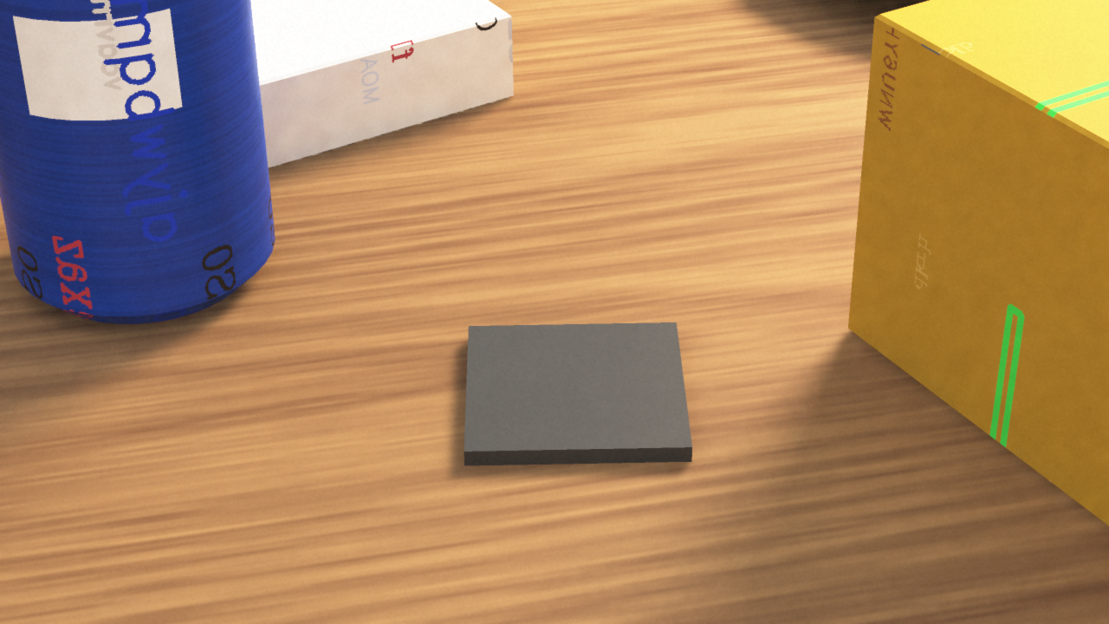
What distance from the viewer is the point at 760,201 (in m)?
0.50

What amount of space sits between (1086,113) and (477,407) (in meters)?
0.14

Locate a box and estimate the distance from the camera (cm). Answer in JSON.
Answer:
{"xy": [373, 68], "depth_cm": 52.0}

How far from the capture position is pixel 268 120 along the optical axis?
509 mm

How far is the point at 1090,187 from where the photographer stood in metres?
0.36

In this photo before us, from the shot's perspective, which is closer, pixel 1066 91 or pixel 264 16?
pixel 1066 91

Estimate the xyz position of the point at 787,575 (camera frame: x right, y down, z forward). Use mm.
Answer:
(45, 51, 378)

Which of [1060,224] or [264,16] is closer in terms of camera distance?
[1060,224]

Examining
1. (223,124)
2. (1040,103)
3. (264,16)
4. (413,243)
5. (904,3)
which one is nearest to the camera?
(1040,103)

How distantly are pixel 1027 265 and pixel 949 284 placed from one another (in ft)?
0.09

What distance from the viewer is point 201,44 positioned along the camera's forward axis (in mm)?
421

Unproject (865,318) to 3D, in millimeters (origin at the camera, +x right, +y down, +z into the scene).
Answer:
(70, 1, 442)

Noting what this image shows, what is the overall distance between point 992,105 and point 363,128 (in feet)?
0.66

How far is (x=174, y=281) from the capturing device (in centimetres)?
44.4

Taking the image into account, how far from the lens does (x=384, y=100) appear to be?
52.7 centimetres

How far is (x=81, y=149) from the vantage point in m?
0.42

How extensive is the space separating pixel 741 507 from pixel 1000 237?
7.5 centimetres

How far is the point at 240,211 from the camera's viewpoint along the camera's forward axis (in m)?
0.45
